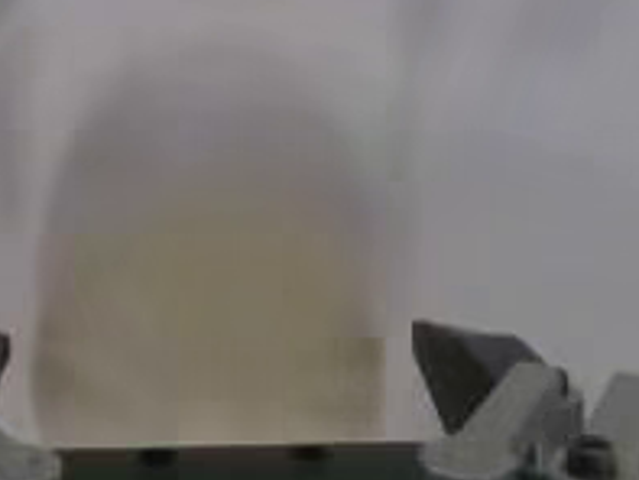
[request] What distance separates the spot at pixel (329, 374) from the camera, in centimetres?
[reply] 26.7 centimetres or so.
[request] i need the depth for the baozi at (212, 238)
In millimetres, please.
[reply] Approximately 261 millimetres.
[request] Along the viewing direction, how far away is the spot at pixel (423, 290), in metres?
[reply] 0.268 metres, roughly.
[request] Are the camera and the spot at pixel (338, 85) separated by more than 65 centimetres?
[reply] No
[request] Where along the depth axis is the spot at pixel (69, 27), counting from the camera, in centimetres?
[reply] I'd estimate 24.1 centimetres.
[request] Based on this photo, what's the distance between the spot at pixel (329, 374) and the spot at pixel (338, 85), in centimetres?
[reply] approx 7.0 centimetres
